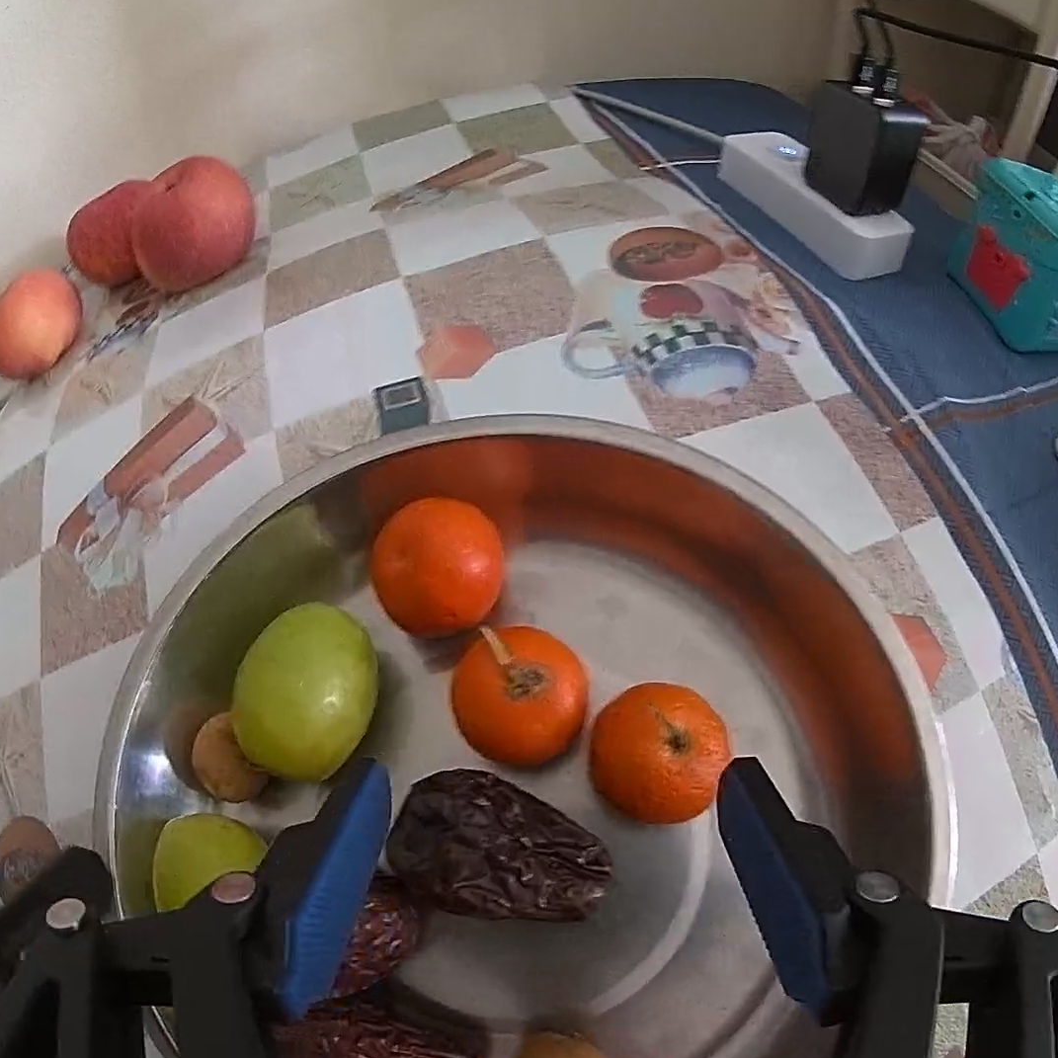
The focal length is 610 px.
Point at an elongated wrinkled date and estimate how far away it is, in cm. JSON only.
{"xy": [472, 845], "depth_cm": 12.8}
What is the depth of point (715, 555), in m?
0.169
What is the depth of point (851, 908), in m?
0.067
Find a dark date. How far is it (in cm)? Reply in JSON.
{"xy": [384, 937], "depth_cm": 12.3}
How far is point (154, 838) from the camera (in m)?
0.141
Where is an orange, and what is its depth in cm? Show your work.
Location: (659, 746)
Edges: (631, 816), (683, 686)
Apparent span = √((683 − 631)² + (816 − 686)²) = 140 px
Physical span ≈ 3.4 cm
Depth = focal length × physical span ÷ apparent span = 610 × 3.4 ÷ 140 = 14.8 cm
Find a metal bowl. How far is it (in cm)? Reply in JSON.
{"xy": [648, 554], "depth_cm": 17.8}
